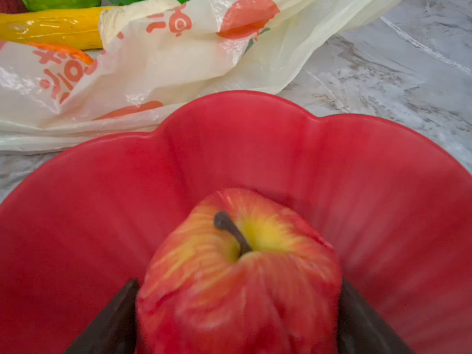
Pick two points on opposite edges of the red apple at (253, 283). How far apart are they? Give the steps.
Real size ≈ 5.8 cm
Edges: (143, 283), (341, 283)
Size in the image = 341 − 143 = 198 px
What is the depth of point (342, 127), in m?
0.14
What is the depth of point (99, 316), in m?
0.07
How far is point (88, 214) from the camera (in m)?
0.12
